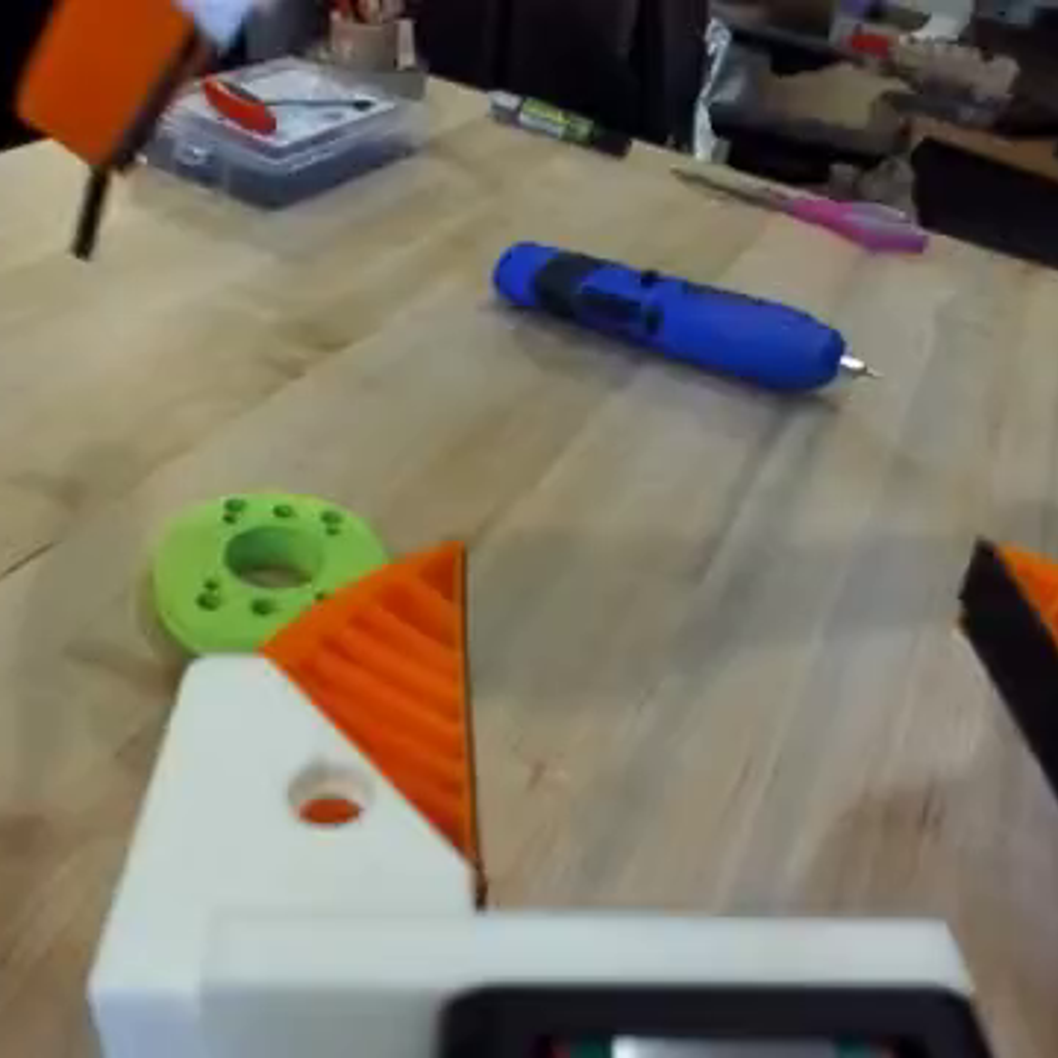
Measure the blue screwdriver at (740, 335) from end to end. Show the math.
True span ~ 23.4 cm
Opposite edges: (498, 262), (872, 376)
Span in the image = sqrt((872 - 498)**2 + (376 - 262)**2) = 391 px
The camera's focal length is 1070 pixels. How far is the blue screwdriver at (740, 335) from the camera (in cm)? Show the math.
Depth = focal length * true span / span in the image = 1070 * 23.4 / 391 = 64.0 cm
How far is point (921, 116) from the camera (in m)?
1.652
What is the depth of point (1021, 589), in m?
0.152
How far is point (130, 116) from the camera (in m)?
0.189
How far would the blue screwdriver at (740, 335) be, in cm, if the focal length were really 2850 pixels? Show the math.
Depth = focal length * true span / span in the image = 2850 * 23.4 / 391 = 170.6 cm
